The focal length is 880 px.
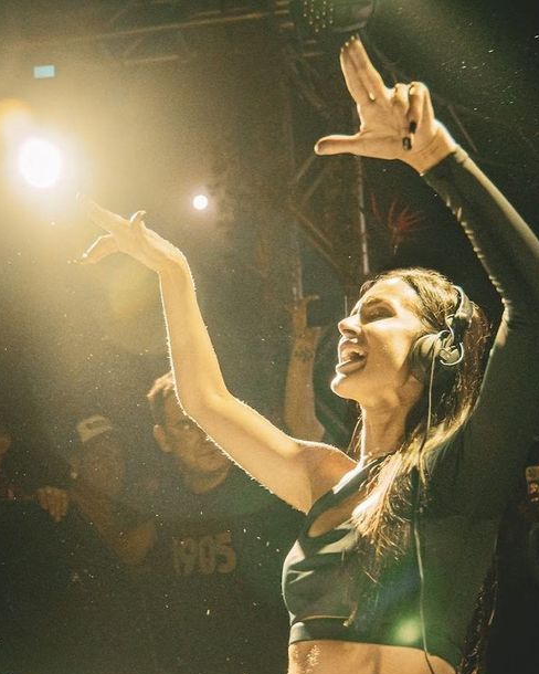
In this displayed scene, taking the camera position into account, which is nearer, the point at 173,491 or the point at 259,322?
the point at 173,491

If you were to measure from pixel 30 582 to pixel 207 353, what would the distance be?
2616 millimetres

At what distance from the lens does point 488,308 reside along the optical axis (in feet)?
13.1

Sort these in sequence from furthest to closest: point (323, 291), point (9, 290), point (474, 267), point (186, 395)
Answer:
point (9, 290) > point (323, 291) > point (474, 267) > point (186, 395)

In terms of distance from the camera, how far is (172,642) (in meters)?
3.71

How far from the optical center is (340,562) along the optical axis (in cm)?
169

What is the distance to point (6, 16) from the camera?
172 inches

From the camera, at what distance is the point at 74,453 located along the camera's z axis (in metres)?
5.00

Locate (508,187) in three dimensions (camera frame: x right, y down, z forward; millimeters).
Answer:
(1046, -653, 3876)

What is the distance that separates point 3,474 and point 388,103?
4.48 m

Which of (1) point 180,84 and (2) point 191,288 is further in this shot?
(1) point 180,84

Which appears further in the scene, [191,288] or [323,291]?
[323,291]

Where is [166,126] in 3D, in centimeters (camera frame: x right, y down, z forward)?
(-61, -124, 535)

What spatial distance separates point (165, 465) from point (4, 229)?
222cm

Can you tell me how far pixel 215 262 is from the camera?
538cm

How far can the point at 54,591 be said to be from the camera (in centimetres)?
417

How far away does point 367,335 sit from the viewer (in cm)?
196

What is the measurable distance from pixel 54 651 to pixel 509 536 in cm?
216

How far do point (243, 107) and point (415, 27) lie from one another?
1.66 metres

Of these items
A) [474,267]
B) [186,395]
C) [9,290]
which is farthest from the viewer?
[9,290]

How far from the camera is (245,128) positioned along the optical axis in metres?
5.23

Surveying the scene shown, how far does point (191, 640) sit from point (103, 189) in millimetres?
2912

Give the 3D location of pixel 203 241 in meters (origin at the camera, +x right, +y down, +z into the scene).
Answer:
(-0.40, -0.59, 5.49)
